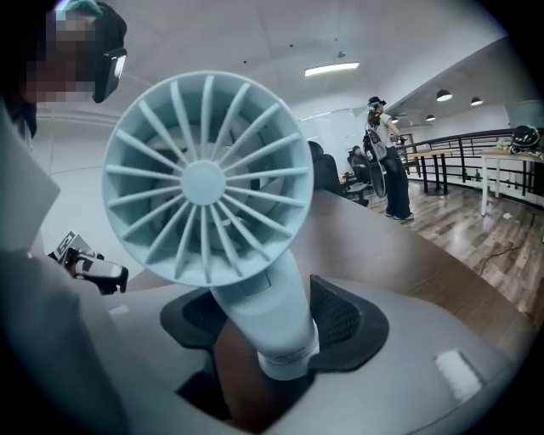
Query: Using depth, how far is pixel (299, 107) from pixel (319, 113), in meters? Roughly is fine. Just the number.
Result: 0.6
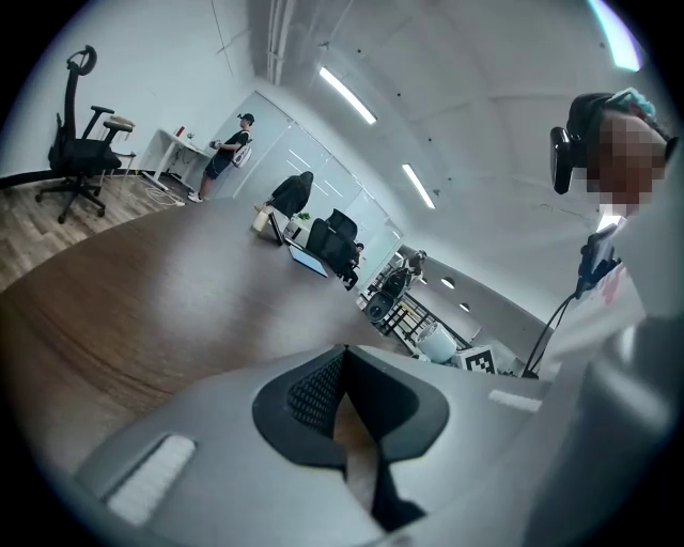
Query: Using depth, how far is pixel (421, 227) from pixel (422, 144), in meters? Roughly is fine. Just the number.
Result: 2.7
